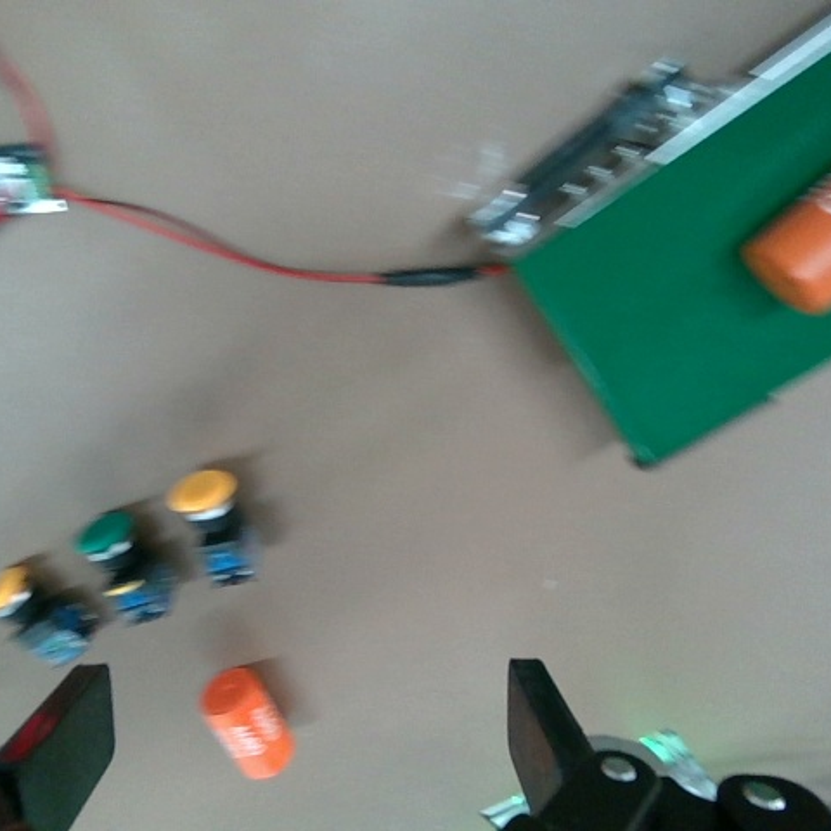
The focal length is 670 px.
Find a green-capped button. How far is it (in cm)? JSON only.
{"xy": [127, 563], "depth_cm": 46.2}
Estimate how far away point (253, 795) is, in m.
0.614
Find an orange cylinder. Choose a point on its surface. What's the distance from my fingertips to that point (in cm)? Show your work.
Where the fingertips would meet: at (314, 676), depth ≈ 16.4 cm
Orange cylinder: at (248, 722), depth ≈ 51.1 cm
Ahead = object depth − fingertip depth = 51.1 − 16.4 = 34.7 cm
Right of the fingertips ≈ -7.3 cm
Down from the fingertips ≈ 16.7 cm
Straight-line distance = √(ahead² + right² + down²) = √(34.7² + (-7.3)² + 16.7²) = 39.2 cm
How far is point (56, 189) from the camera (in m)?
0.373
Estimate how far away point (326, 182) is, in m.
0.374
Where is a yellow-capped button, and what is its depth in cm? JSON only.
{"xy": [213, 525], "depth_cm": 43.8}
